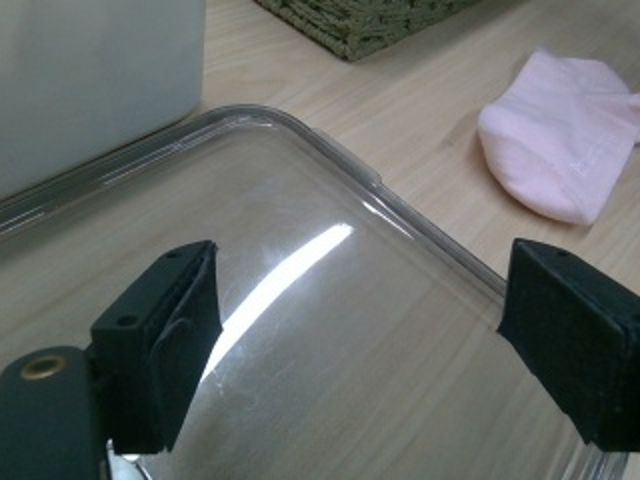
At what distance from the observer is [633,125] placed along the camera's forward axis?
257 mm

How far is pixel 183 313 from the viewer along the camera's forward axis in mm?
78

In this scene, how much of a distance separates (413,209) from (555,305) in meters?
0.115

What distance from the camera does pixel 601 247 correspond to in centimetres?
20.5

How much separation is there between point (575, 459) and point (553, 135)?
0.176 m

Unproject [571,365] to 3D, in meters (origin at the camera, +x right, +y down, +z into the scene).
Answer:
(0.045, 0.022, 0.077)

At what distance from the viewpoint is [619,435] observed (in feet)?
0.230

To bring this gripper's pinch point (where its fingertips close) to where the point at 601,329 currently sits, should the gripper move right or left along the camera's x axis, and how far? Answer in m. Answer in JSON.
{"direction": "right", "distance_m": 0.036}

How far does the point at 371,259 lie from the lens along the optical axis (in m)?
0.174

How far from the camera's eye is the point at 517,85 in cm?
27.4

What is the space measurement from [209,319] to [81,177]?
0.356 feet

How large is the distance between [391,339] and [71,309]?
0.354 feet

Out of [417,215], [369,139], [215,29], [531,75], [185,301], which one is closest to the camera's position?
[185,301]

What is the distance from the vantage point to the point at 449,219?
197 mm

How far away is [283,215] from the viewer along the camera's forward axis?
178 mm

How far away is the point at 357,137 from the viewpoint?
218 millimetres

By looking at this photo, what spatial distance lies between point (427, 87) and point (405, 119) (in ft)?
0.127

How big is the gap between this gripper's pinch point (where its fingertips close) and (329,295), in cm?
4.9

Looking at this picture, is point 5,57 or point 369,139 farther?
point 369,139

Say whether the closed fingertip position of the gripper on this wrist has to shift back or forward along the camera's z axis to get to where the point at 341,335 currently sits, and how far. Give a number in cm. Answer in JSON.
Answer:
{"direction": "forward", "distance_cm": 3.9}

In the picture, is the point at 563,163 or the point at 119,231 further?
the point at 563,163

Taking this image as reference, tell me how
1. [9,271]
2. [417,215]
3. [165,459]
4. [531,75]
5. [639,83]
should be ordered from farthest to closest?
1. [639,83]
2. [531,75]
3. [417,215]
4. [9,271]
5. [165,459]

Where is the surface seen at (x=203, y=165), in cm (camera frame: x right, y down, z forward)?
(-5.0, -3.2, 18.6)

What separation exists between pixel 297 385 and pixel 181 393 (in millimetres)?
68

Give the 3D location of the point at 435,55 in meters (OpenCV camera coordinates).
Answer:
(0.075, -0.120, 0.281)

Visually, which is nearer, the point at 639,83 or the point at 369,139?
the point at 369,139

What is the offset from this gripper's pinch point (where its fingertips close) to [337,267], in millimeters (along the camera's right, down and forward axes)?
(-3, 3, 55)
